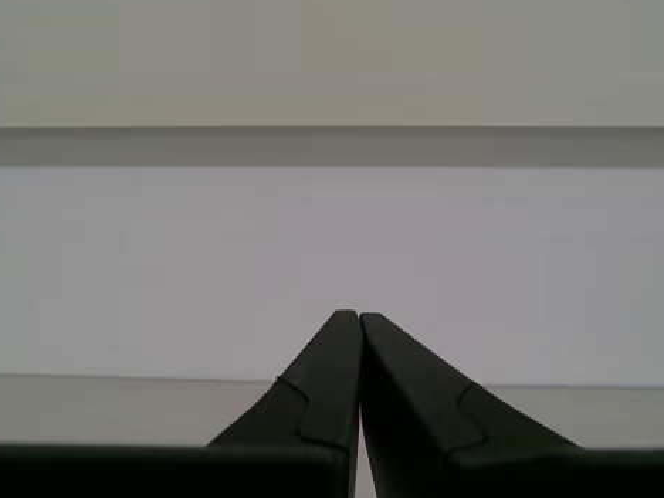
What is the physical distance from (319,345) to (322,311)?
1.687 ft

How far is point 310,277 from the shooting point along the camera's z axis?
1.913ft

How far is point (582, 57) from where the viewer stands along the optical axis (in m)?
0.444

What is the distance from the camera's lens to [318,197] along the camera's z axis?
54.9cm

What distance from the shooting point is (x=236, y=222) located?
0.560m

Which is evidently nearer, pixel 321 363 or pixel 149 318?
pixel 321 363

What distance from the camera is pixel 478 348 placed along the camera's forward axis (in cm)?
61.7

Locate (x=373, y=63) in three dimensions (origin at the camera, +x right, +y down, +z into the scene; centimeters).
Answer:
(3.4, -15.4, 45.2)

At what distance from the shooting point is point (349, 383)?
73 millimetres

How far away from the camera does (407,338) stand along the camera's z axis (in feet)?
0.307

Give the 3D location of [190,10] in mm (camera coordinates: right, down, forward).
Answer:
(-116, -196, 439)

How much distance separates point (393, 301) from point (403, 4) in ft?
0.975

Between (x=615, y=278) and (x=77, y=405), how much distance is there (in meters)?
0.579

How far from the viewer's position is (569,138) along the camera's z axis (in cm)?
52.2

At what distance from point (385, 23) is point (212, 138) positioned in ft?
0.644

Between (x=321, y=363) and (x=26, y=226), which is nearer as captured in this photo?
(x=321, y=363)

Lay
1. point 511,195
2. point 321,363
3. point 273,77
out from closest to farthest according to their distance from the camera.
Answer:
point 321,363 < point 273,77 < point 511,195

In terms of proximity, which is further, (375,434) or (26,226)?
(26,226)

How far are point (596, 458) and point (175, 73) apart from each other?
478mm

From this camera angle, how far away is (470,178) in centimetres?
54.0

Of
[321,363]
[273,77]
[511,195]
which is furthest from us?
[511,195]

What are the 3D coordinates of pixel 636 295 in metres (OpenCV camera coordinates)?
(0.318, 0.049, 0.585)

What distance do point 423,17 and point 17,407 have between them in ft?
1.812
